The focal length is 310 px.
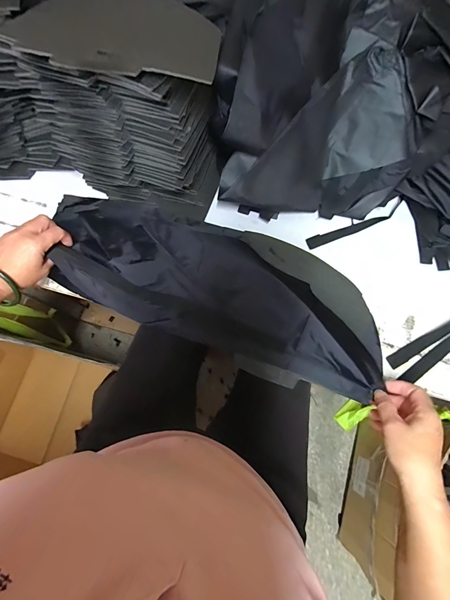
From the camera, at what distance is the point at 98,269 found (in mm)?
478

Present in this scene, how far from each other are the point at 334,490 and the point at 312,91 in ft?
3.890

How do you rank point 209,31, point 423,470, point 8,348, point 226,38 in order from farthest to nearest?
point 8,348
point 226,38
point 209,31
point 423,470

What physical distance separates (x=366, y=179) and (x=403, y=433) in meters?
0.388

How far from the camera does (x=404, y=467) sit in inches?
13.13

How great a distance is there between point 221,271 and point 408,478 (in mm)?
356

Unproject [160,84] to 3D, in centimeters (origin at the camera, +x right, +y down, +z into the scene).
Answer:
(-7.5, -25.1, 35.6)

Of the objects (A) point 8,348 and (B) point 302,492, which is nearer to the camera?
(B) point 302,492

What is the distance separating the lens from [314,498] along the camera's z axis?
3.472 feet

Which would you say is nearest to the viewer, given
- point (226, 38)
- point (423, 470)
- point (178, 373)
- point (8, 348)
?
point (423, 470)

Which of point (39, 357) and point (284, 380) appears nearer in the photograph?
point (284, 380)

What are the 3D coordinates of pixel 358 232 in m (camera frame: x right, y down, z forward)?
(0.230, -0.116, 0.527)

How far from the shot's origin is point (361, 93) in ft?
1.556

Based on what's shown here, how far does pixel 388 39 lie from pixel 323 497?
48.92 inches

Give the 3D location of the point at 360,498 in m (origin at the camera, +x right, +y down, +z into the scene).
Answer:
(0.400, 0.587, 0.903)

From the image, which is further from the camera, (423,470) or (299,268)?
(299,268)

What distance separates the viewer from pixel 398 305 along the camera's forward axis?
0.492 m

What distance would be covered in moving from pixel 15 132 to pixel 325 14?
536 mm

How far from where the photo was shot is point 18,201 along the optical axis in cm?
55.1

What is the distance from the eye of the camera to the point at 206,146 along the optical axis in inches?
20.47

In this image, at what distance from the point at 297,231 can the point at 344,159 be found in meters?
0.139

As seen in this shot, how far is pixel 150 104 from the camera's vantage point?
1.307ft

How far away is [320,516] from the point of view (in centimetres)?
104.4
